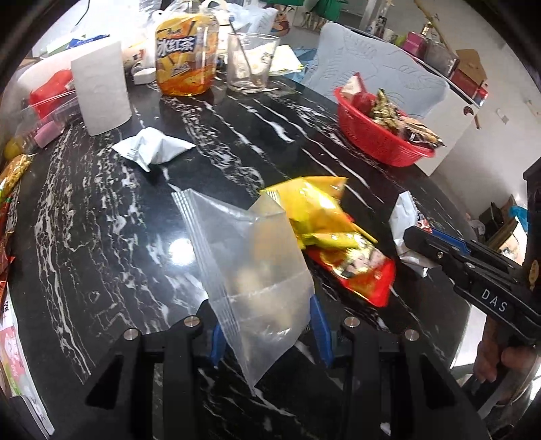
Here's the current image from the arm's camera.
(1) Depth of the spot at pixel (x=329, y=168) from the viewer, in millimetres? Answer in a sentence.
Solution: The spot at pixel (x=329, y=168) has a depth from the camera of 224 mm.
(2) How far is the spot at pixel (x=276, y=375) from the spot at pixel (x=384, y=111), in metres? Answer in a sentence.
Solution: The Euclidean distance from the spot at pixel (x=276, y=375) to the spot at pixel (x=384, y=111) measures 0.313 m.
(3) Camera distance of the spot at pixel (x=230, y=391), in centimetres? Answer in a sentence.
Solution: The spot at pixel (x=230, y=391) is at a depth of 9.9 cm.
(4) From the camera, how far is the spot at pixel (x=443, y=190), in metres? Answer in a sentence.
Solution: In this image, the depth of the spot at pixel (x=443, y=190) is roughly 1.689 m.
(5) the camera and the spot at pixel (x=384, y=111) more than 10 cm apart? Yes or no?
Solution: yes
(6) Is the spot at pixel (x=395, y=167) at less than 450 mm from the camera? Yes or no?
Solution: yes
